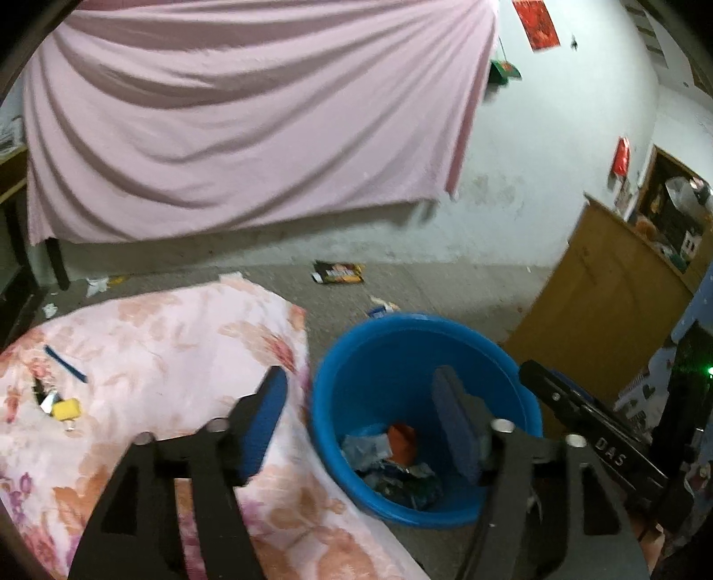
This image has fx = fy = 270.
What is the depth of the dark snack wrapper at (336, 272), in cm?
115.8
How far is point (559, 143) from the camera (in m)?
1.08
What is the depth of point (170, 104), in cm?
51.6
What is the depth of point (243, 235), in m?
0.98
